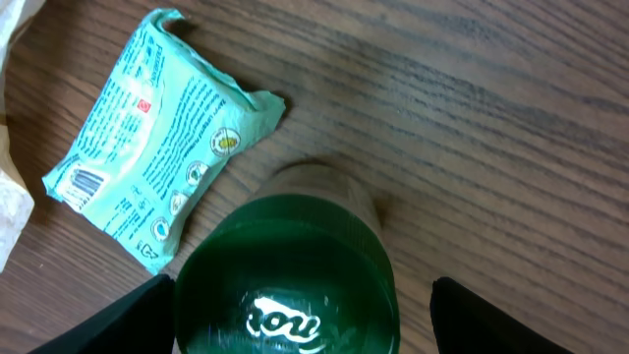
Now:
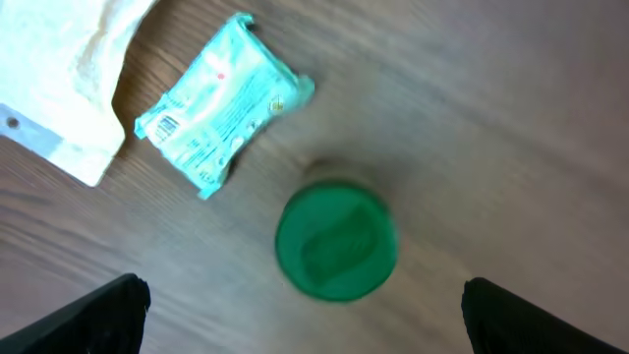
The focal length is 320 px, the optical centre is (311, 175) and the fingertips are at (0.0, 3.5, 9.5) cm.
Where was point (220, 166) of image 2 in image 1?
[161, 235]
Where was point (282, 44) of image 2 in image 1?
[233, 47]
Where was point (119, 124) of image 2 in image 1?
[19, 188]
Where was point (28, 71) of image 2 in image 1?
out of view
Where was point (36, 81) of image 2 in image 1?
out of view
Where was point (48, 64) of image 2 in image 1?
out of view
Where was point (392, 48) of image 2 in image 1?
[395, 33]
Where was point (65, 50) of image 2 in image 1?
out of view
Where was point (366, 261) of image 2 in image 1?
out of view
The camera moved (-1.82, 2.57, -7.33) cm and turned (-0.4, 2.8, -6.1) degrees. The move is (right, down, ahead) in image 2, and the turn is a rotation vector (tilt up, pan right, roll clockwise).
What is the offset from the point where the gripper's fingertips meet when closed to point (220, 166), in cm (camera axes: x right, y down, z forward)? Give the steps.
In image 1: (161, 235)
Lens distortion: small
Without the rotation = (161, 235) rotated by (0.4, -2.8, 6.1) degrees = (136, 217)
Disparity in x = 136 − 220 = -84 px
Pixels from centre = 136 − 311 = -175 px
Depth = (focal length × move right − pixels from centre × move ahead) ÷ disparity = (320 × (-1.82) − (-175) × (-7.33)) ÷ (-84) = (-582.4 − 1282.75) ÷ (-84) = -1865.15 ÷ (-84) = 22.2 cm
Right of the camera = (x − centre x) × depth ÷ focal length = (220 − 311) × 22.2 ÷ 320 = -6.3 cm
Down from the camera = (y − centre y) × depth ÷ focal length = (166 − 175) × 22.2 ÷ 320 = -0.6 cm
Offset = (right, down, depth) − fingertips = (-6.3, -0.6, 22.2) − (0.0, 3.5, 9.5) = (-6.3, -4.1, 12.7) cm
Would closing now pinch that exact spot? no
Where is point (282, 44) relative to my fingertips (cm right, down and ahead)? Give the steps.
In image 1: (233, 47)
Lens distortion: small
Without the rotation = (233, 47) rotated by (0.4, -2.8, 6.1) degrees = (230, 34)
Disparity in x = 230 − 282 = -52 px
Pixels from centre = 230 − 311 = -81 px
Depth = (focal length × move right − pixels from centre × move ahead) ÷ disparity = (320 × (-1.82) − (-81) × (-7.33)) ÷ (-52) = (-582.4 − 593.73) ÷ (-52) = -1176.13 ÷ (-52) = 22.6 cm
Right of the camera = (x − centre x) × depth ÷ focal length = (282 − 311) × 22.6 ÷ 320 = -2.0 cm
Down from the camera = (y − centre y) × depth ÷ focal length = (44 − 175) × 22.6 ÷ 320 = -9.3 cm
Offset = (right, down, depth) − fingertips = (-2.0, -9.3, 22.6) − (0.0, 3.5, 9.5) = (-2.0, -12.8, 13.1) cm
Would closing now pinch that exact spot? no
